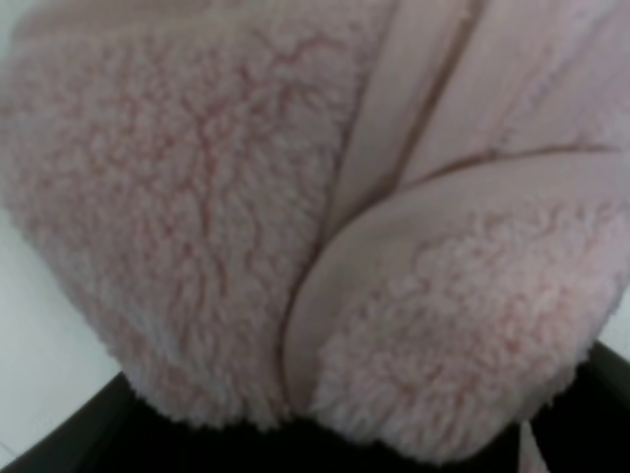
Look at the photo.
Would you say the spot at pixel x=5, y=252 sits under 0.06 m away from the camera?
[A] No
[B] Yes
[A]

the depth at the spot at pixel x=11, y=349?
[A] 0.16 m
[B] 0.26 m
[A]

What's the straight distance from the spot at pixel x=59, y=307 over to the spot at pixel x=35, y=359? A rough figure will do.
0.02 m

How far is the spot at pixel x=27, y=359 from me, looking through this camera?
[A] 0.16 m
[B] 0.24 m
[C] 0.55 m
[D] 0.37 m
[A]

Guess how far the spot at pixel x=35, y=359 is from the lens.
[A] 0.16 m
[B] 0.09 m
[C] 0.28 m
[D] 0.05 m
[A]

